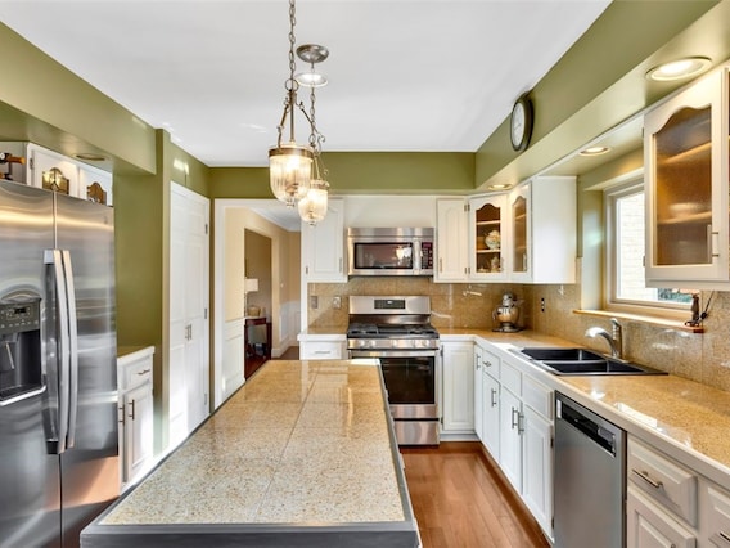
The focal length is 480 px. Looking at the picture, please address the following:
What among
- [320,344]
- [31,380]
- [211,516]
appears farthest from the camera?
[320,344]

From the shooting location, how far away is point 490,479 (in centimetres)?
322

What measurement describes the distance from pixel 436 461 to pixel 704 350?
2.08 metres

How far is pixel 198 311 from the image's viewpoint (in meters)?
4.07

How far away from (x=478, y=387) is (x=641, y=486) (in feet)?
7.13

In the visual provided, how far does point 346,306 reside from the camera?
4447 mm

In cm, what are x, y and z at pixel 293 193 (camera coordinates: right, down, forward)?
(-24, -27, 159)

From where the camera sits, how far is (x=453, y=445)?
12.6 ft

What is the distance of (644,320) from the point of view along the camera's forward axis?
2.38 meters

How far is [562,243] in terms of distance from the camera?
333 centimetres

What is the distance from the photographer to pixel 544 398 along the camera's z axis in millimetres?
2360

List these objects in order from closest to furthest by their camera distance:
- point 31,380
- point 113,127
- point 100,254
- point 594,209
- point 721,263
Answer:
point 721,263
point 31,380
point 100,254
point 113,127
point 594,209

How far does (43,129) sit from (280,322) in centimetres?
651

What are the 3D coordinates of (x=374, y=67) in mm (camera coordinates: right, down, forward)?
(46, -984, 2281)

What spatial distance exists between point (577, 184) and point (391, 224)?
1584mm

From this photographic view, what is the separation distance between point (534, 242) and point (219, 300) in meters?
2.74

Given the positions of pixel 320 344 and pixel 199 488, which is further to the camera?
pixel 320 344

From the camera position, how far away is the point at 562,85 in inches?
85.8

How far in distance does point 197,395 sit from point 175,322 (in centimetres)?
85

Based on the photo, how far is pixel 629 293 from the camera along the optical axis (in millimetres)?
2979

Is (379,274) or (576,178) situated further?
(379,274)

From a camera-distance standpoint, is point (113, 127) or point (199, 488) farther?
point (113, 127)

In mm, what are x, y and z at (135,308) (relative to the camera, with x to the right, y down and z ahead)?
(-1598, 238, 3345)
